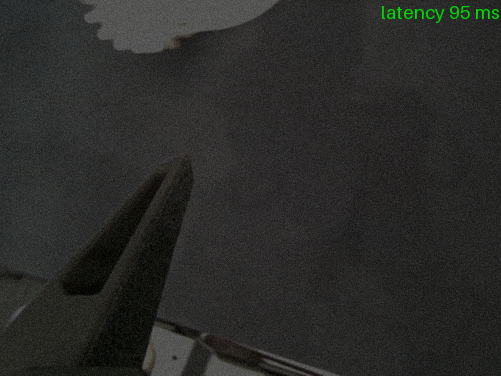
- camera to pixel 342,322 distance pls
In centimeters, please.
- 33.5cm
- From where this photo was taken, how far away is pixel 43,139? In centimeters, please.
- 30.4cm
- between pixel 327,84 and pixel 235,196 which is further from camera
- pixel 235,196
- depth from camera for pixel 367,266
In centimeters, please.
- 31.0cm
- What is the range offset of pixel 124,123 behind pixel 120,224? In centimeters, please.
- 19.1cm
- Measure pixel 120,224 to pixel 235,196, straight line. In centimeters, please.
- 20.2cm
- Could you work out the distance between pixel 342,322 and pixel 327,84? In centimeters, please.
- 19.2cm
